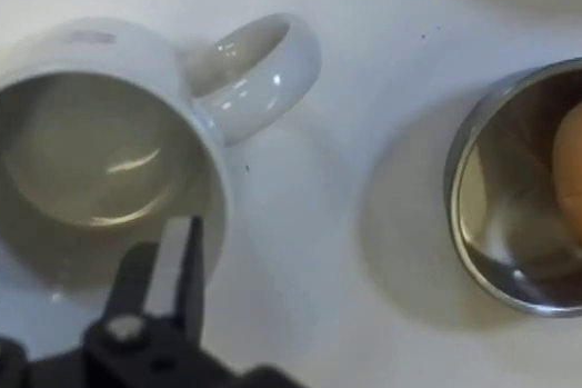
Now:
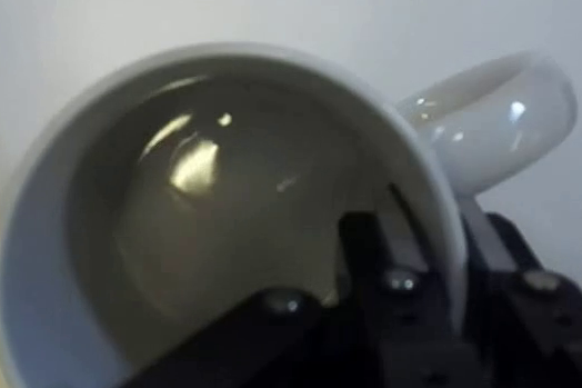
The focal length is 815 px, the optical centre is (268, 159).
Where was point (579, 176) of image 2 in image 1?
[334, 210]
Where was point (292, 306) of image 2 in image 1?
on the gripper
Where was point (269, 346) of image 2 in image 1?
on the gripper
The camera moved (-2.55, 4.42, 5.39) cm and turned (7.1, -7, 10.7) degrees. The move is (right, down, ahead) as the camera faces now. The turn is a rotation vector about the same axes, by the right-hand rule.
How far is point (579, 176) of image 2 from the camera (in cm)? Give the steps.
Match in image 1: (334, 210)
Lens distortion: small
Corrected for the turn = (334, 210) rotated by (-7.1, 7, -10.7) degrees = (455, 291)
Parallax in x = 455 - 579 = -124 px
Pixels from centre = 455 - 268 = 187 px
Depth = (focal length · move right - pixels from centre · move ahead) / parallax = (815 · (-2.55) - 187 · 5.39) / (-124) = (-2078.25 - 1007.93) / (-124) = -3086.18 / (-124) = 24.9 cm
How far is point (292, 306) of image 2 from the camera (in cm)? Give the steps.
Match in image 1: it moves with the camera, so can't triangulate
Estimated depth ≈ 11.9 cm
